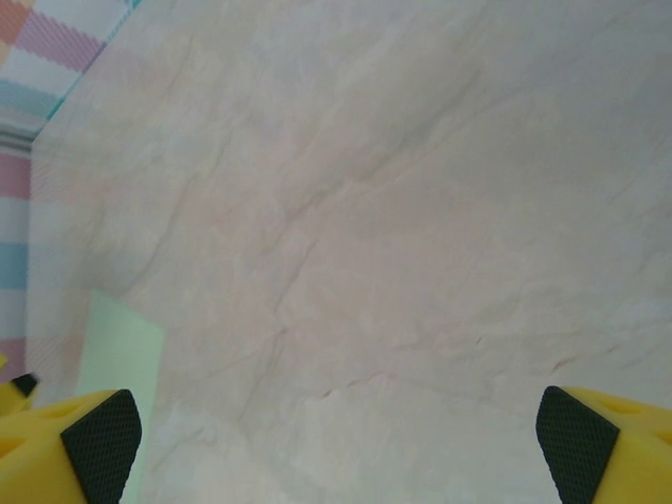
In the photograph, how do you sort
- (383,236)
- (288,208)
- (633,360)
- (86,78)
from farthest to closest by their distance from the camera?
(86,78) → (288,208) → (383,236) → (633,360)

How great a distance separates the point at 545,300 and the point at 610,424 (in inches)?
4.99

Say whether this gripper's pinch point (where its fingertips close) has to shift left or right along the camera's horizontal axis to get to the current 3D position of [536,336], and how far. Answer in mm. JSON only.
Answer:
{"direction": "right", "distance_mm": 92}

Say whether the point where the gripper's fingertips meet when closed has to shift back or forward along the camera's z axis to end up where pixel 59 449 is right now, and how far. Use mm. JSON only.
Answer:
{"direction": "back", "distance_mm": 24}

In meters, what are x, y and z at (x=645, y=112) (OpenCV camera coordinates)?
(0.129, -0.058, 0.168)

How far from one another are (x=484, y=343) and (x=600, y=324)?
0.050 metres

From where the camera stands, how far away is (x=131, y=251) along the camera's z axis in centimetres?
46.0

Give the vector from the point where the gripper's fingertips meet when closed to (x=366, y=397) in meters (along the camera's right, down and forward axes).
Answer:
(0.020, 0.050, 0.151)

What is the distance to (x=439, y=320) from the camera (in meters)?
0.218

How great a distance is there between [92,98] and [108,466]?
0.635 m

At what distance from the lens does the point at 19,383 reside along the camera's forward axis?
1.449 ft

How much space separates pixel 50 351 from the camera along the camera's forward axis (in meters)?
0.605

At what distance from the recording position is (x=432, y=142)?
23.0cm

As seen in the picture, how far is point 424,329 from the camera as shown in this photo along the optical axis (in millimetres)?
223

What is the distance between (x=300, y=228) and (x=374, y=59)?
120mm

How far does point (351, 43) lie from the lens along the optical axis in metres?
0.274

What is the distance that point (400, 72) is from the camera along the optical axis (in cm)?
24.7

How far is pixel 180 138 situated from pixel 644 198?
382mm

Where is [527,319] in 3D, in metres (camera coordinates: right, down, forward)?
(0.091, 0.031, 0.191)

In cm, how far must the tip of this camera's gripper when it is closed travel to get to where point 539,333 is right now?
13.3

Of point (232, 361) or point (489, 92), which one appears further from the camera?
point (232, 361)

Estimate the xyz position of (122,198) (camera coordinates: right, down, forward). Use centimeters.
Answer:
(-24.7, -6.5, 48.6)

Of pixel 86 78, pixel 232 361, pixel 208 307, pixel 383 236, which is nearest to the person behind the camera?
pixel 383 236

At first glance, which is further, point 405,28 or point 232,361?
point 232,361

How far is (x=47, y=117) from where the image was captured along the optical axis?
72.1 cm

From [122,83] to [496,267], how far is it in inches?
20.37

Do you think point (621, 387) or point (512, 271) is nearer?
point (621, 387)
